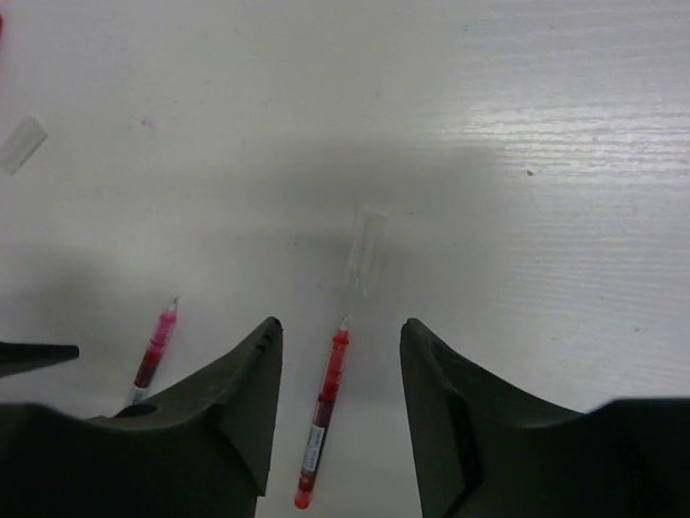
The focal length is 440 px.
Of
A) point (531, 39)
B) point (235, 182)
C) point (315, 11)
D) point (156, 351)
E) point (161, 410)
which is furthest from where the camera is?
point (156, 351)

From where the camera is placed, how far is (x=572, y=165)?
0.617ft

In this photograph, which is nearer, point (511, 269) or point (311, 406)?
point (511, 269)

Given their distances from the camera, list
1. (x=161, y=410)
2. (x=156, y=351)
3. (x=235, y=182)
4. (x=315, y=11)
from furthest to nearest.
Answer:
1. (x=156, y=351)
2. (x=235, y=182)
3. (x=315, y=11)
4. (x=161, y=410)

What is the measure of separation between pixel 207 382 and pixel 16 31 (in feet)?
0.903

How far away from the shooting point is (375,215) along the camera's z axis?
0.706 feet

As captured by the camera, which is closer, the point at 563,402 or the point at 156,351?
the point at 563,402

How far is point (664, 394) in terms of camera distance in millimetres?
196

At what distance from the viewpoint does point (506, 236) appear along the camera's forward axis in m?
0.201

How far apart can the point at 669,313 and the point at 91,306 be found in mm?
314

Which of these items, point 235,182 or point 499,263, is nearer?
point 499,263

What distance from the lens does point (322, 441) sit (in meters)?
0.243

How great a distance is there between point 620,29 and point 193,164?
0.679 feet

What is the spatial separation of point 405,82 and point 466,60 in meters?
0.028

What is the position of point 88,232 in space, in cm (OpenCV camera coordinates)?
(-15.6, -1.6, 26.4)

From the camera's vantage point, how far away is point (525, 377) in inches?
8.30

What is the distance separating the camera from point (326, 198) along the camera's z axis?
220 millimetres

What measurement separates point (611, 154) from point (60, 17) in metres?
0.291

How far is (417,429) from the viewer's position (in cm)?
10.8

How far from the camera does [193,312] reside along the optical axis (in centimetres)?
25.5

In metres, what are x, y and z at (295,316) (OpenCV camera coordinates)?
(-0.027, 0.031, 0.237)

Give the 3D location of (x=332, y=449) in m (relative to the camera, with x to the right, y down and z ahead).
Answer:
(-0.007, 0.108, 0.248)

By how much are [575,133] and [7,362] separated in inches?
10.76
